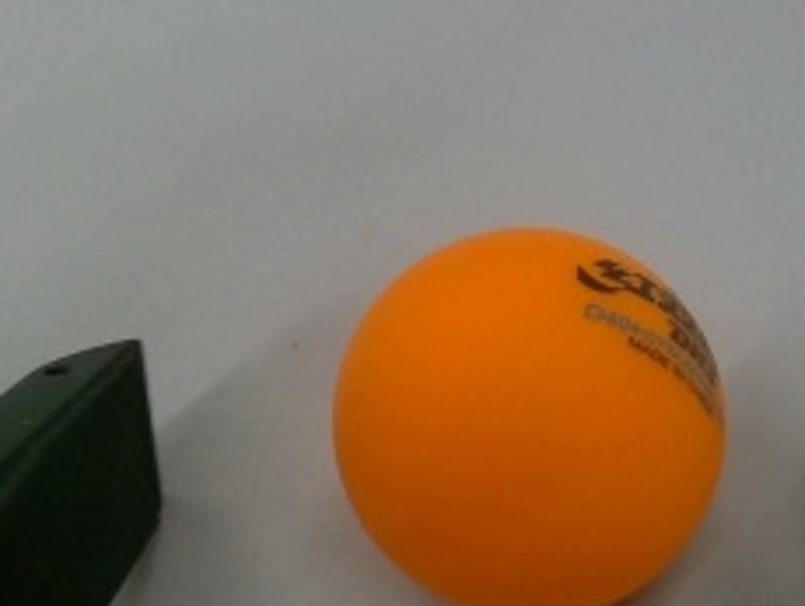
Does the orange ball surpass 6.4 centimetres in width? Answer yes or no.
No.

